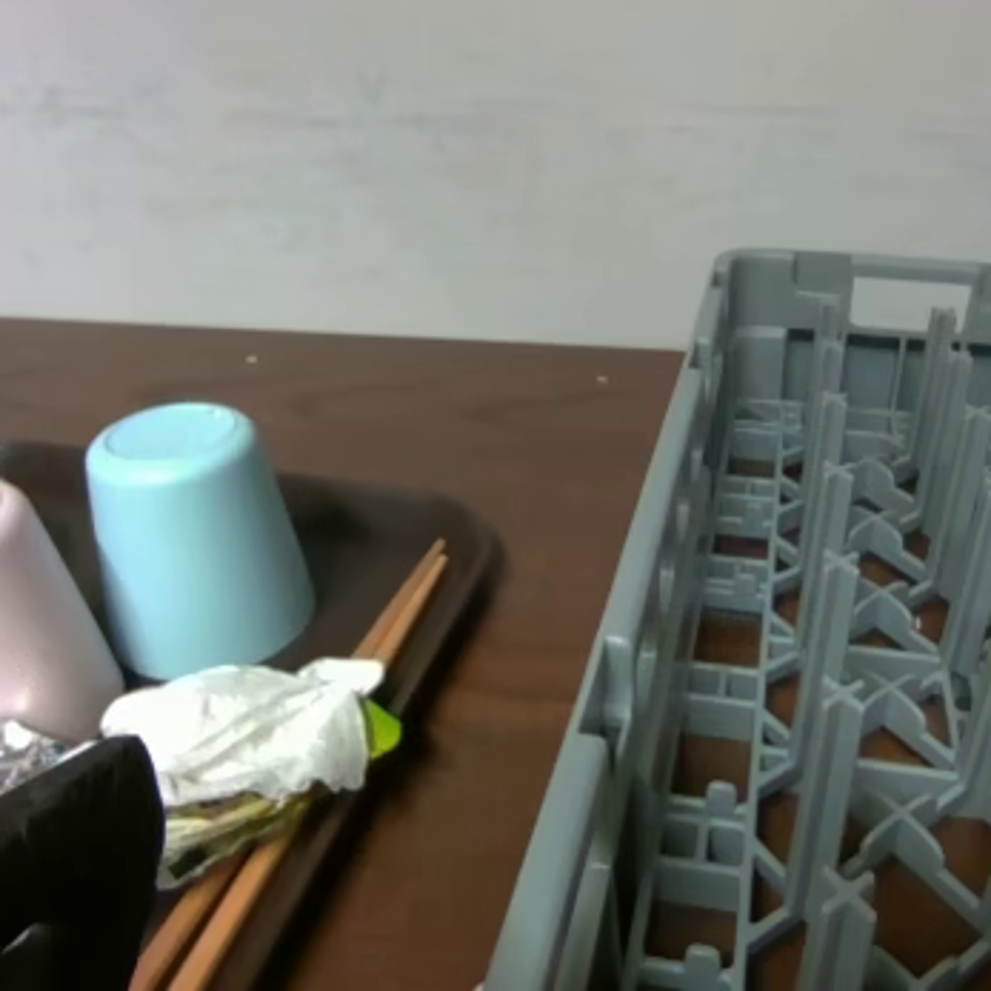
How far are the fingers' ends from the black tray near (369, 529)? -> 0.350 m
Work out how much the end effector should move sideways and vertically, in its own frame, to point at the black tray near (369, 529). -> left 0.124 m, then down 0.128 m
